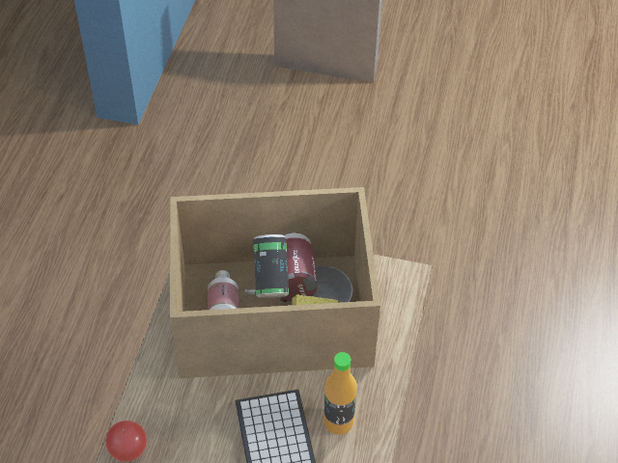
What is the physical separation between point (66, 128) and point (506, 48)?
5.164ft

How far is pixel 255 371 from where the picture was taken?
90.68 inches

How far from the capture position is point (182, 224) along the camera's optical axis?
7.769 feet

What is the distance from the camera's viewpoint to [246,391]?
2284 millimetres

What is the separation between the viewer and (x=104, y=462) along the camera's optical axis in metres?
2.182

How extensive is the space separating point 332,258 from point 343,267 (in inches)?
1.38

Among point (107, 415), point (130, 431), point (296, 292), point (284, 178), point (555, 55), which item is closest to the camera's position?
point (130, 431)

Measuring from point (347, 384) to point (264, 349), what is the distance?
8.60 inches

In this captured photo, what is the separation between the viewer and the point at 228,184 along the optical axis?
3.623 metres

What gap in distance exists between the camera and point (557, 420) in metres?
3.100

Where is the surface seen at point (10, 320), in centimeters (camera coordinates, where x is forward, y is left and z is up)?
(328.8, 87.2, -26.1)

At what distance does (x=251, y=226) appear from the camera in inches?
94.09

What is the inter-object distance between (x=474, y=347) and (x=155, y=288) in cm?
95.5

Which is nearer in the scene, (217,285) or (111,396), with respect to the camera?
(217,285)

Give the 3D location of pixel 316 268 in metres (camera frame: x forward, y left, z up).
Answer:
(2.424, -0.016, -0.080)

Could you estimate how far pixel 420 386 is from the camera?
3163mm

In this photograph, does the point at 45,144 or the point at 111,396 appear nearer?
the point at 111,396
